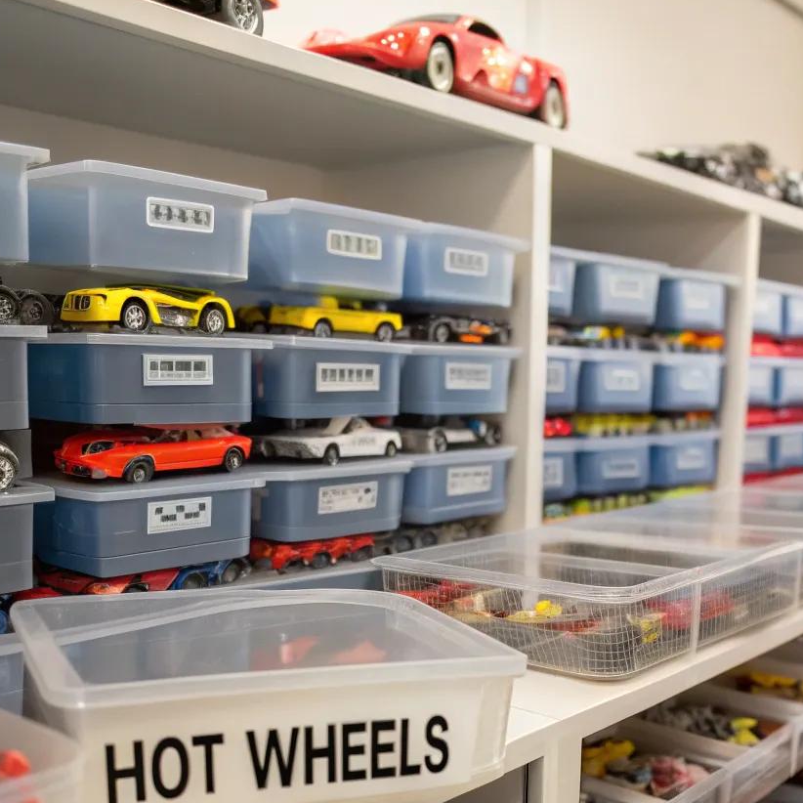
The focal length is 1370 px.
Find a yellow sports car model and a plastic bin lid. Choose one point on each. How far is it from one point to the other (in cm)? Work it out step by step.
Yellow sports car model: at (148, 308), depth: about 117.9 cm
Plastic bin lid: at (234, 634), depth: about 104.0 cm
Difference across the image: about 28.7 cm
Depth difference = 117.9 - 104.0 = 13.9 cm
Straight-line distance = sqrt(difference across the image^2 + depth difference^2) = sqrt(28.7^2 + 13.9^2) = 31.9 cm
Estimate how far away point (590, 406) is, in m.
1.77
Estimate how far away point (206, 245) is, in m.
1.22
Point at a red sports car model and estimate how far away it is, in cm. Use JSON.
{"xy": [456, 63], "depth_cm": 143.6}
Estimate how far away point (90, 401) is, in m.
1.16
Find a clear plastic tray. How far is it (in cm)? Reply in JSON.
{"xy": [262, 699], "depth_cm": 87.4}
